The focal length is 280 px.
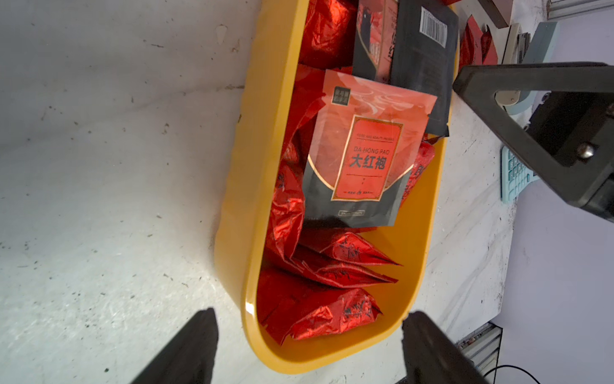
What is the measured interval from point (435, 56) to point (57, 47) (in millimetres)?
215

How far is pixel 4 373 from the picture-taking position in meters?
0.131

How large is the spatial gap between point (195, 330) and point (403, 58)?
0.176 meters

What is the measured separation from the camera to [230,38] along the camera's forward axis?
16.7 centimetres

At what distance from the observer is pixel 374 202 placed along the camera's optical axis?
0.627ft

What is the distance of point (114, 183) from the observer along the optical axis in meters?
0.143

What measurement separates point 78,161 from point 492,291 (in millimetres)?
730

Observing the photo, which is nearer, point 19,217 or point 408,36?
point 19,217

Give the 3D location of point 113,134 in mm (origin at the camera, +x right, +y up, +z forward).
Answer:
(-94, 27, 139)

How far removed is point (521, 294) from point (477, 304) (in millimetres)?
211

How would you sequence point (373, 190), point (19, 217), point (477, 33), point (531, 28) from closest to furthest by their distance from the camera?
point (19, 217) < point (373, 190) < point (477, 33) < point (531, 28)

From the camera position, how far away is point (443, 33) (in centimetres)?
19.7

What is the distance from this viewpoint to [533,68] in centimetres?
13.7

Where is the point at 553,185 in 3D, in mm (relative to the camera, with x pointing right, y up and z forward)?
(127, 4, 143)

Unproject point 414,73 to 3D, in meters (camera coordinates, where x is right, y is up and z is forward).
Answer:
(0.073, 0.076, 0.185)

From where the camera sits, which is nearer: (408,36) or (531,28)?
(408,36)

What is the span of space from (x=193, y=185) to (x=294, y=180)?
0.209ft

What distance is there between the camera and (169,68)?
14.9 centimetres

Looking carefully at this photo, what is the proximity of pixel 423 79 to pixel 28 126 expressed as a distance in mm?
217

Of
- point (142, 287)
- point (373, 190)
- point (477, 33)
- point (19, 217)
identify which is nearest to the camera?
point (19, 217)

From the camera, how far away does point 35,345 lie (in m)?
0.136

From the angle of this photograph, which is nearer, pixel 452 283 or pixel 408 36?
pixel 408 36

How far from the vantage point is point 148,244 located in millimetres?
159
